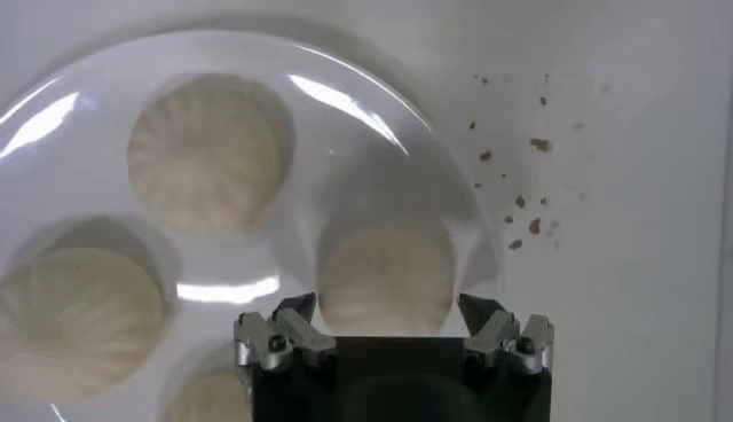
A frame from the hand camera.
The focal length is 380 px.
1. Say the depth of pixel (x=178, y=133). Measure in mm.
~188 millimeters.
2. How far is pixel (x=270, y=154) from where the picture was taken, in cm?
~20.5 centimeters.
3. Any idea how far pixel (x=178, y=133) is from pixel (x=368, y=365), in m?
~0.144 meters.
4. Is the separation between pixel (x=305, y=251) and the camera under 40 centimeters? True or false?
True.
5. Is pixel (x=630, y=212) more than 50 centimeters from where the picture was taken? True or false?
False.
